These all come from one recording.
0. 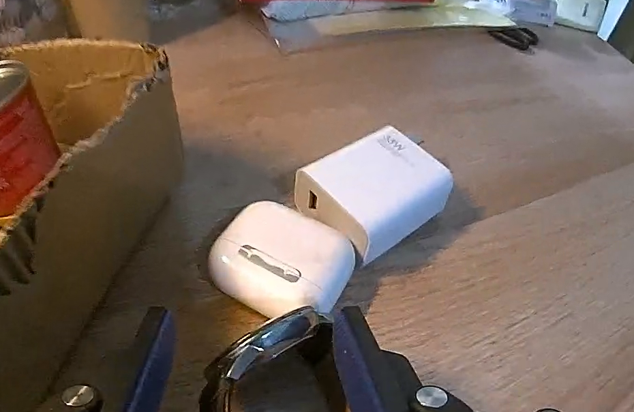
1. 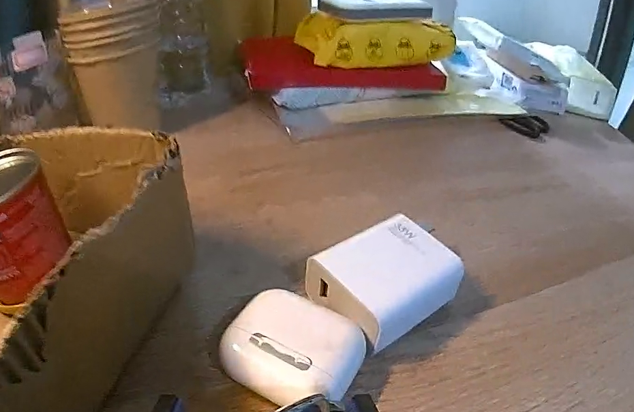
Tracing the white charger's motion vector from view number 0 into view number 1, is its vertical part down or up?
down
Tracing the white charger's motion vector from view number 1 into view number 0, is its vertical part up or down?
up
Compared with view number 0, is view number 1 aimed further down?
no
